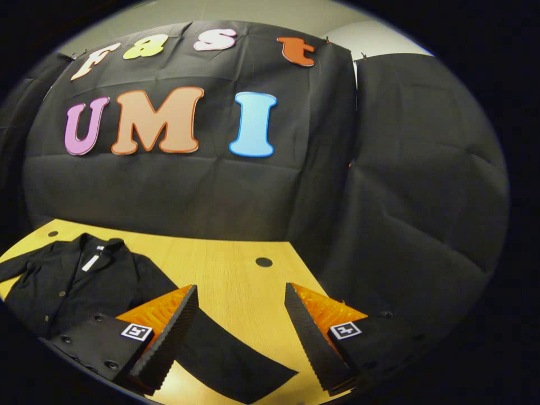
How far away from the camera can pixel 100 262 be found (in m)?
0.312

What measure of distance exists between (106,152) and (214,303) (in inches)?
29.98

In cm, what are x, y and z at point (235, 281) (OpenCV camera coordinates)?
(-7.8, 22.0, 41.5)

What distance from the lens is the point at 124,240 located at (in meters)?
0.482

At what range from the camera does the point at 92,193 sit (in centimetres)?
52.5

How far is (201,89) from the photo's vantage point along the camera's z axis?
1.855 ft

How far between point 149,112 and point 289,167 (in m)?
0.615

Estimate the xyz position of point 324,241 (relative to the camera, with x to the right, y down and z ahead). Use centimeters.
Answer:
(27.8, 20.6, 87.6)

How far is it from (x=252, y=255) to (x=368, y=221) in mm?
556

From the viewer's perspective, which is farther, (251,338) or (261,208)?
(261,208)

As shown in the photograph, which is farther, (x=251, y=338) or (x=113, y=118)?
(x=113, y=118)

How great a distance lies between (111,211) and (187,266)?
1.614 feet

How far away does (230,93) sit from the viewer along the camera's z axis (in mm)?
603

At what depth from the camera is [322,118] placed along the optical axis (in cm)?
73.7

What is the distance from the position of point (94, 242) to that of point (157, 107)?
619 mm

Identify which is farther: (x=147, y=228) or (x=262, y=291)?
(x=147, y=228)

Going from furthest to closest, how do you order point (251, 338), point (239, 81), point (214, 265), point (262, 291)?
point (239, 81), point (214, 265), point (262, 291), point (251, 338)

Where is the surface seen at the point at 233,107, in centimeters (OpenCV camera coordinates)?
(-12.1, -42.0, 62.0)

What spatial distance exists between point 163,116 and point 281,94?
478mm

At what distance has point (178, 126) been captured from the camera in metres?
0.580

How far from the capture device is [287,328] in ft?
0.941

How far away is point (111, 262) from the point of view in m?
0.334

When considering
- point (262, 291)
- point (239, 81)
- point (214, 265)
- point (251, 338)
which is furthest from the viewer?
point (239, 81)
